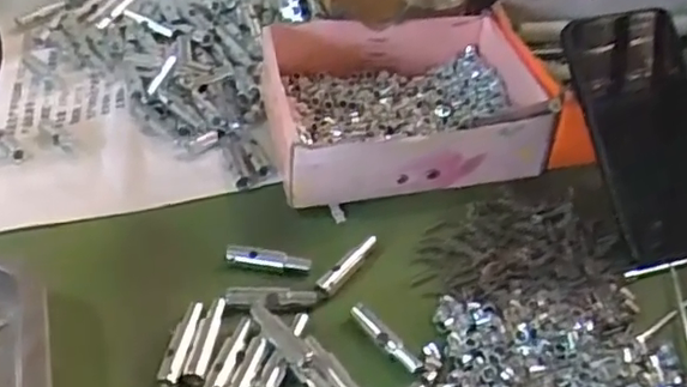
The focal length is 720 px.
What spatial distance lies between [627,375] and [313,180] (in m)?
0.206

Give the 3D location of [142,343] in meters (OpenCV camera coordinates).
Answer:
(-0.110, 0.082, 0.394)

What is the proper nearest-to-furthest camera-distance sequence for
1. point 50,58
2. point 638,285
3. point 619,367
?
point 619,367
point 638,285
point 50,58

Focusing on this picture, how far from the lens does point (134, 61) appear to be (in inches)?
22.21

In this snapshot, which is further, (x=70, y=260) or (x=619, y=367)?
(x=70, y=260)

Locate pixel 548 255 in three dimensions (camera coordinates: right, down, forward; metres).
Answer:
(0.121, 0.037, 0.421)

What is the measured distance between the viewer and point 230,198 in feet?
1.535

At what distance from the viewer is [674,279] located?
41.2 centimetres

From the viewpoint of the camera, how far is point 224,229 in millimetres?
448

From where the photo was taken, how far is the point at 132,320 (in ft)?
1.328

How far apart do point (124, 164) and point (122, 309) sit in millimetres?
124

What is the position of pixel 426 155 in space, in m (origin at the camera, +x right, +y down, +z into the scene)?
(0.052, -0.024, 0.445)

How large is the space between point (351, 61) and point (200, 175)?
0.452 ft

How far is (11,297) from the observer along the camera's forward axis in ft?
1.244

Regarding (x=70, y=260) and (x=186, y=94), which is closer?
(x=70, y=260)

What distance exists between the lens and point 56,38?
1.985 ft

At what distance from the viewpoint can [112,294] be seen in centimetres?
41.8

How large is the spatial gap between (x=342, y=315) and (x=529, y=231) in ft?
0.415

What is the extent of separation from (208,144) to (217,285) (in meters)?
0.124

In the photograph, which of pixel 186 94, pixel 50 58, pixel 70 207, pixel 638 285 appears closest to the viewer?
pixel 638 285

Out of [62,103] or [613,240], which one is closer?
[613,240]

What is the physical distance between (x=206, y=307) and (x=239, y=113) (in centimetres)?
16.8

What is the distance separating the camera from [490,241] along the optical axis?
1.409 feet
